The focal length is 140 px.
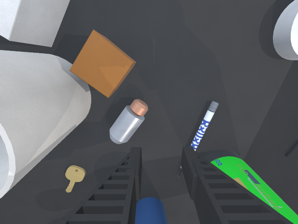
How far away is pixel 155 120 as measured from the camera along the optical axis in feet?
0.571

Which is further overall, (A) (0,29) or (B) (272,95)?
(B) (272,95)

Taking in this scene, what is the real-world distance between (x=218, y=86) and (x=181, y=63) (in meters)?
0.052

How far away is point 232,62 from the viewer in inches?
6.02

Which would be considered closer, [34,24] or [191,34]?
[34,24]

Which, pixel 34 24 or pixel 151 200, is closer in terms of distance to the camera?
pixel 34 24

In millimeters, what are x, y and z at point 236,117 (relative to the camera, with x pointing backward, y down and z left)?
(-175, 7, -109)

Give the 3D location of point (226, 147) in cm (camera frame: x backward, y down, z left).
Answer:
(-19.0, 4.9, -10.5)

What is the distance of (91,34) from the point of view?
107mm

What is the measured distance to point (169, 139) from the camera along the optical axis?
0.184 m

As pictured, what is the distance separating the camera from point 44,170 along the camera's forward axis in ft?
0.642

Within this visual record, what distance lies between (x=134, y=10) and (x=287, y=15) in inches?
5.67

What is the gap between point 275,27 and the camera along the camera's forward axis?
0.142m

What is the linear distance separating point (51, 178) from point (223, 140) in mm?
247

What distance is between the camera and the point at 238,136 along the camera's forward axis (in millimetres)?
184

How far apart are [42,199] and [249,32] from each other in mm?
348

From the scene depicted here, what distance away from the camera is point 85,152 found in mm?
187
